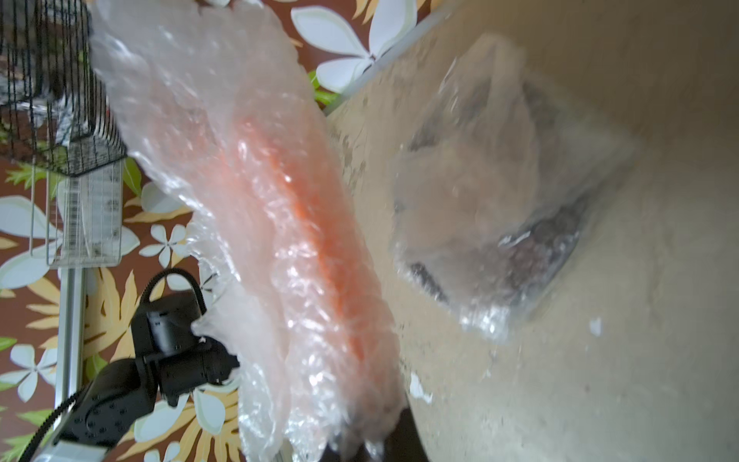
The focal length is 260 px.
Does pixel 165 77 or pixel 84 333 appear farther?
pixel 84 333

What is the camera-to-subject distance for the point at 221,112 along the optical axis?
0.08 meters

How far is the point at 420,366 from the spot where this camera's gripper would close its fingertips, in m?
0.18

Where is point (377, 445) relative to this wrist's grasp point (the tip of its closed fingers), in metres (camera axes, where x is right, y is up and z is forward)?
(0.002, 0.003, -0.034)

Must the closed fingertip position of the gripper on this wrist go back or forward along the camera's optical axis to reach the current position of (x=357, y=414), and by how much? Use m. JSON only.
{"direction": "back", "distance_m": 0.031}

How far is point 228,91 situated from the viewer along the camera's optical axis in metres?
0.08

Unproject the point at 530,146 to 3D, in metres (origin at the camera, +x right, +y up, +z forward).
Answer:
(0.082, 0.039, 0.130)

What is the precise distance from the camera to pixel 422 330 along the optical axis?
0.25m

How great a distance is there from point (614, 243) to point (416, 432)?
0.462 ft

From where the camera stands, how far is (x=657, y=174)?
122 mm

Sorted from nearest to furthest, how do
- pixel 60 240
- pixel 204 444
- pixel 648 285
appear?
pixel 648 285 → pixel 60 240 → pixel 204 444

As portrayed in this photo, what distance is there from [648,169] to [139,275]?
835 mm

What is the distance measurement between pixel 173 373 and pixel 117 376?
6.0cm

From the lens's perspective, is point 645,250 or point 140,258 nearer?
point 645,250

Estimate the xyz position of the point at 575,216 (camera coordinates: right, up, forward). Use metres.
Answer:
(0.103, 0.006, 0.129)

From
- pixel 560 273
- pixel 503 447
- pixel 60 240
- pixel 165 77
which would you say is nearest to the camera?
pixel 165 77

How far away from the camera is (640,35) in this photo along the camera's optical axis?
0.420 ft

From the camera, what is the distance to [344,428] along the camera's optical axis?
0.06m

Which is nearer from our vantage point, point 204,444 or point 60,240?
point 60,240

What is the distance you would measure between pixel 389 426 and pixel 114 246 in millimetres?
618

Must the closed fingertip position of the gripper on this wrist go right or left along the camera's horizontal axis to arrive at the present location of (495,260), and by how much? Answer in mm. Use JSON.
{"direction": "right", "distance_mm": 77}

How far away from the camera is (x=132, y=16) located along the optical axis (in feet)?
0.27

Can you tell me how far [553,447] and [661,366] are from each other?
0.08 m

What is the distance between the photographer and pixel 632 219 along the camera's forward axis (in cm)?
12.8

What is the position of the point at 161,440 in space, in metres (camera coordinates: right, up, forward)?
(-0.505, -0.483, 0.636)

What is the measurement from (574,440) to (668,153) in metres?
0.15

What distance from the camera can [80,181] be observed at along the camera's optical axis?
0.45m
